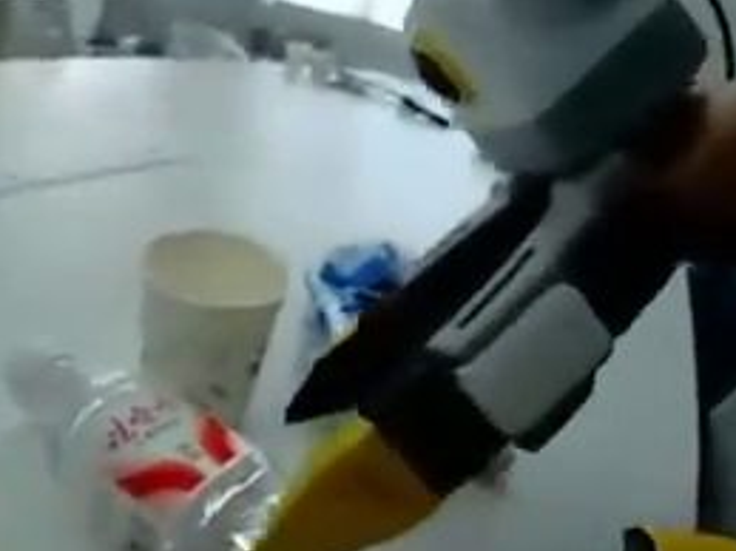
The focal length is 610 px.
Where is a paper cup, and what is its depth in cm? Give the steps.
Position in the image: (217, 336)
Edge pixels: (142, 300), (269, 340)
Apparent size = sqrt((269 - 142)^2 + (340 - 300)^2) = 133 px
True size: about 5.6 cm
Depth = focal length * true size / apparent size = 610 * 5.6 / 133 = 25.7 cm
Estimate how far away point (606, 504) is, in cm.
28.9
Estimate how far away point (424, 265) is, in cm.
20.7
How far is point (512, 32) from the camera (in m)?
0.132
